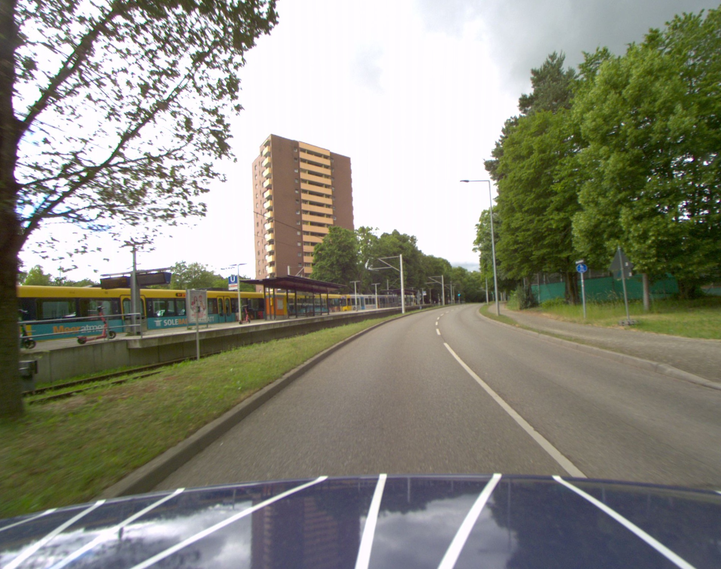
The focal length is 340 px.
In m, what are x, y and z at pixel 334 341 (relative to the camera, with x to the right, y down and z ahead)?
(-0.89, 2.15, 12.45)

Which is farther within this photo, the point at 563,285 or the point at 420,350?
the point at 563,285

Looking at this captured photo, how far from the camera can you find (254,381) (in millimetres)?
6507

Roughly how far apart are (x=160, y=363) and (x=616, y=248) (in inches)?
776

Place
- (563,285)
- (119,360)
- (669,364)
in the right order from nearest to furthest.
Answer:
(669,364) < (119,360) < (563,285)

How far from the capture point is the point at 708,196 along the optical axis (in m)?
14.2

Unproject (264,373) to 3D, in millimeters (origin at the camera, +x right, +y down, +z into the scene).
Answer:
(-2006, 1922, 7274)

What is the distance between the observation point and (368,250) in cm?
7286

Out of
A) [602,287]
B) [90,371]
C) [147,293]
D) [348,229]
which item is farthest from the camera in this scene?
[348,229]

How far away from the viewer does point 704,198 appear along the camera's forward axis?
514 inches

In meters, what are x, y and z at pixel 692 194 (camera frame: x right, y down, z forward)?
(13.92, -3.74, 13.37)

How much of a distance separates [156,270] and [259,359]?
955 centimetres

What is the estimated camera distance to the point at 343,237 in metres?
64.5

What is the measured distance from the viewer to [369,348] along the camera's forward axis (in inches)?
465

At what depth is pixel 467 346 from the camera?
1092cm

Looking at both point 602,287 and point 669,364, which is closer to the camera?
point 669,364

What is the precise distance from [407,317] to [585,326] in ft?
50.8

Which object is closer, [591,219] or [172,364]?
[172,364]

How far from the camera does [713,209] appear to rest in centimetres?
1276

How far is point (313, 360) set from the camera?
29.4 feet

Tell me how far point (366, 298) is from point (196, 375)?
49.8 m

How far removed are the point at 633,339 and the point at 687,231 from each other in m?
6.65

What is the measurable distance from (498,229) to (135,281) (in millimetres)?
24883
